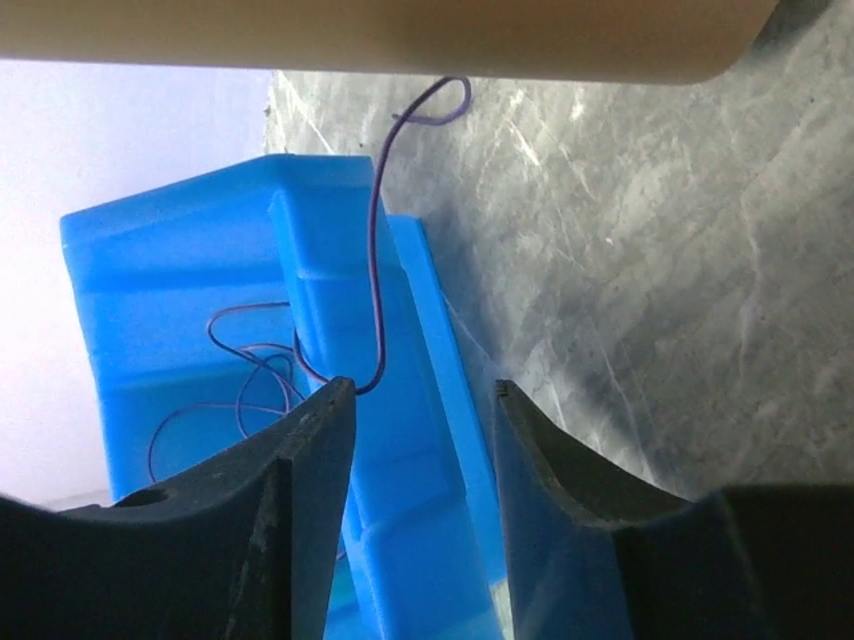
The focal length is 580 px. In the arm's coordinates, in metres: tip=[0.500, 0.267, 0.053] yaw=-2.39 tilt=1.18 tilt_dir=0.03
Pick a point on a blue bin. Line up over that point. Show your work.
Blue bin: at (243, 236)
Going straight down, the gripper lands at: (536, 369)
Offset right in the image: about -0.078 m
Offset up in the image: about 0.035 m
Image right, in the arm's axes = (cos(yaw), sin(yaw)) = (cos(-2.39), sin(-2.39)) = (-0.731, -0.683)
Image up, in the arm's axes = (-sin(yaw), cos(yaw)) = (0.683, -0.731)
Move = offset right * image right + offset up * image up = -0.078 * (-0.731, -0.683) + 0.035 * (0.683, -0.731) = (0.081, 0.028) m
Target = tip + move = (0.500, 0.267) + (0.081, 0.028) = (0.581, 0.295) m
Distance to move = sqrt(0.081^2 + 0.028^2) = 0.086 m
Lined up to begin with (within 0.02 m)? 0.086 >= 0.02, so no
